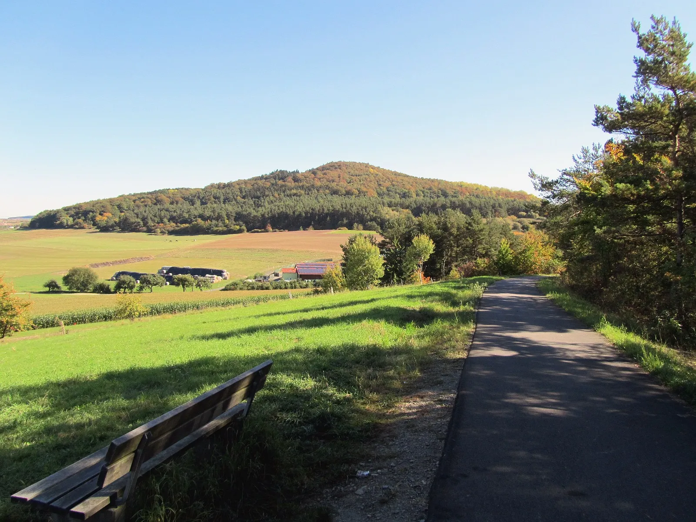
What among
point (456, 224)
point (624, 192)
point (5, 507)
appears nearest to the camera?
point (5, 507)

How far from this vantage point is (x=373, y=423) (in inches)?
210

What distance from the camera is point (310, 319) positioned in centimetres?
1418

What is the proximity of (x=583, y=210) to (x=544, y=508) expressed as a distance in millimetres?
20981

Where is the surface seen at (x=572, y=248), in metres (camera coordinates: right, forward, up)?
(12.92, 24.34, 0.74)

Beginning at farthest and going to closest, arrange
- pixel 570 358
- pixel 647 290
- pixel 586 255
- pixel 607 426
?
1. pixel 586 255
2. pixel 647 290
3. pixel 570 358
4. pixel 607 426

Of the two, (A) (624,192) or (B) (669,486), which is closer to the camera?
(B) (669,486)

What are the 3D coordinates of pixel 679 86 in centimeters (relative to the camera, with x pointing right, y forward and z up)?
(1022, 1302, 537)

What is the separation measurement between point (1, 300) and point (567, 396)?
1653 inches

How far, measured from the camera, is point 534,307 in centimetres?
1547

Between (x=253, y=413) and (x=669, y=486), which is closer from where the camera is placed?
(x=669, y=486)

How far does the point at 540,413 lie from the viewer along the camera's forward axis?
5.30 metres

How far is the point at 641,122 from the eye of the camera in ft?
44.7

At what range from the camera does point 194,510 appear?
3256 mm

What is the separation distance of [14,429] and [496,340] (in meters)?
8.87

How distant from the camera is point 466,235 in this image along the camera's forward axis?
69.9 metres

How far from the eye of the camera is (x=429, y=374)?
24.3 ft

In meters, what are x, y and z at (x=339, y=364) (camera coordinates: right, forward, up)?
(-0.17, 7.85, -1.92)

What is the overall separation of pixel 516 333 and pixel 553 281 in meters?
18.5

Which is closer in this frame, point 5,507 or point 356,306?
point 5,507

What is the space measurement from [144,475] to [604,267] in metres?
19.2

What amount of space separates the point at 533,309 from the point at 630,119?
693 centimetres

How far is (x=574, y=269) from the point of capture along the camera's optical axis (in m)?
21.3
